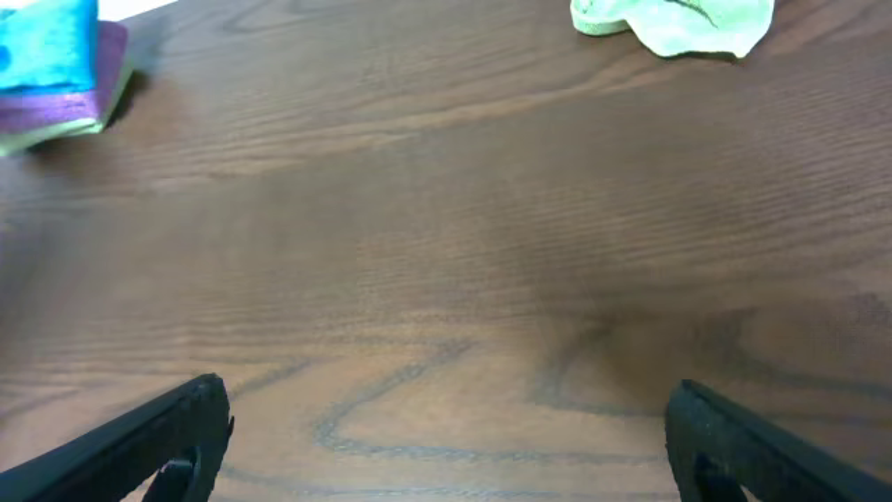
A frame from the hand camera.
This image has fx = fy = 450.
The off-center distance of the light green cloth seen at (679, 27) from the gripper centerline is 0.169m to the right.
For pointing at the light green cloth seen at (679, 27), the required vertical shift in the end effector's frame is up.
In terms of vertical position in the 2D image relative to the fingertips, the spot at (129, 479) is further down.
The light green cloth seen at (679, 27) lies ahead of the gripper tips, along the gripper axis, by 0.289m.
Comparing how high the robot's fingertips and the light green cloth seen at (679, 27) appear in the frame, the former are lower.
